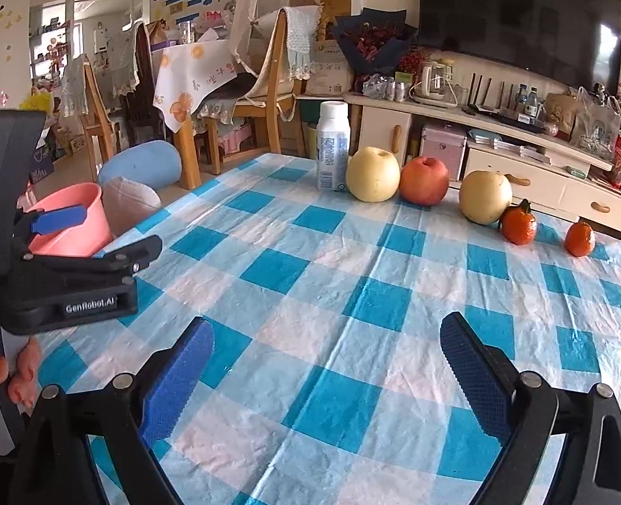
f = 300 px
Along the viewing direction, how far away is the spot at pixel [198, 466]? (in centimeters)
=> 14.7 cm
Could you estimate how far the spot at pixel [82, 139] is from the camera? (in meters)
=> 2.571 m
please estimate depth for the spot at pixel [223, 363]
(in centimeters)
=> 21.6 cm
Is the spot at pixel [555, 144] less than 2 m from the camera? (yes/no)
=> Yes
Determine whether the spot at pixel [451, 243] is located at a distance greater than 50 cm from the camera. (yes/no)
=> No
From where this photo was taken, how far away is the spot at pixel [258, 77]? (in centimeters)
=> 119.8 cm
